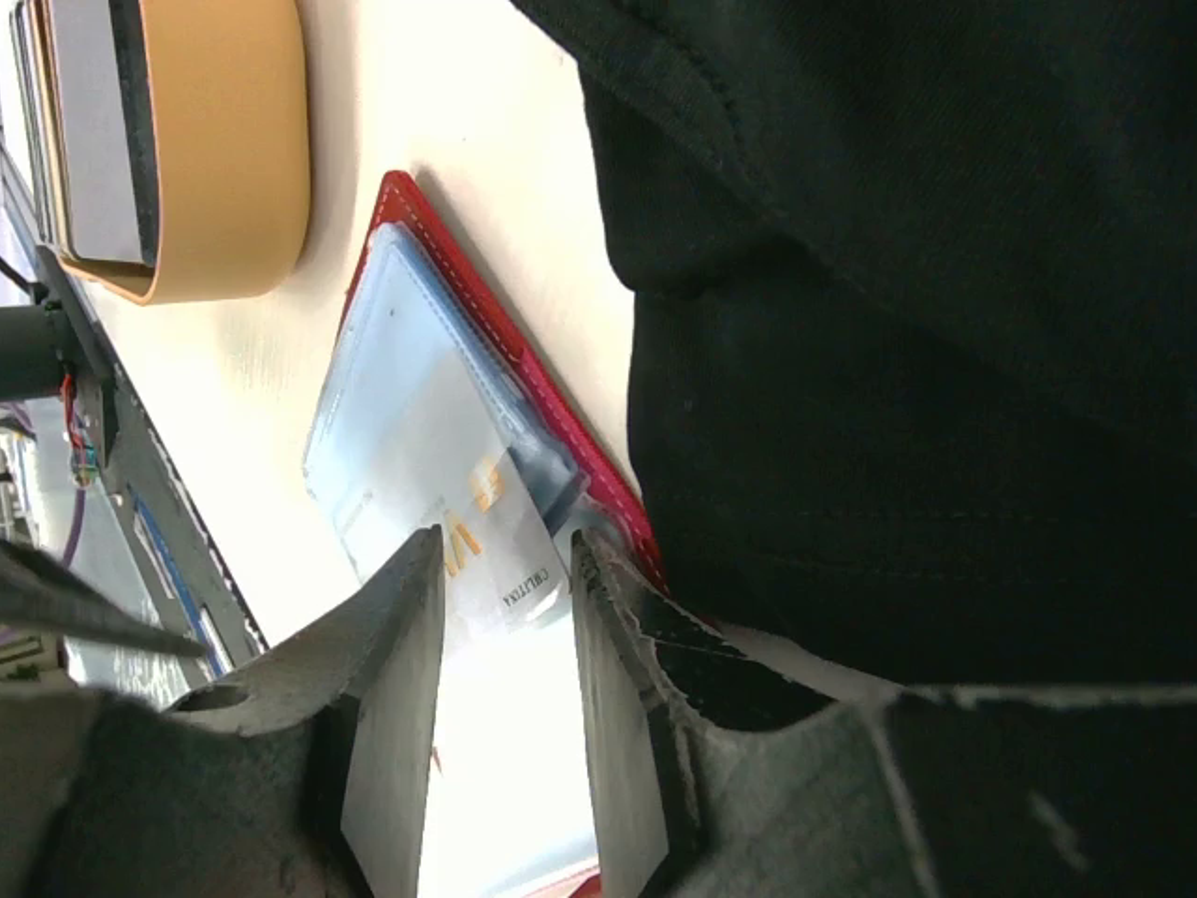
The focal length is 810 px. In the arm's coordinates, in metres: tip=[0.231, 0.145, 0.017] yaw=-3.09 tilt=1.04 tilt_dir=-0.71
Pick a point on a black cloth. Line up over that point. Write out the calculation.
Black cloth: pixel (958, 204)
Where the gripper would land: (535, 534)
Gap right in the picture: about 0.079 m
Gap up in the picture: about 0.056 m
Picture right, in the arm's axes = (cos(yaw), sin(yaw)) = (cos(-3.09), sin(-3.09)) = (-0.999, -0.052)
Picture up, in the arm's axes = (-sin(yaw), cos(yaw)) = (0.052, -0.999)
Move = gap right * picture right + gap up * picture up = 0.079 * (-0.999, -0.052) + 0.056 * (0.052, -0.999) = (-0.076, -0.060) m
New position = tip + move = (0.231, 0.145) + (-0.076, -0.060) = (0.155, 0.085) m
Distance to move = sqrt((-0.076)^2 + (-0.060)^2) = 0.097 m
Lined up to begin with (within 0.02 m)? 0.097 >= 0.02, so no
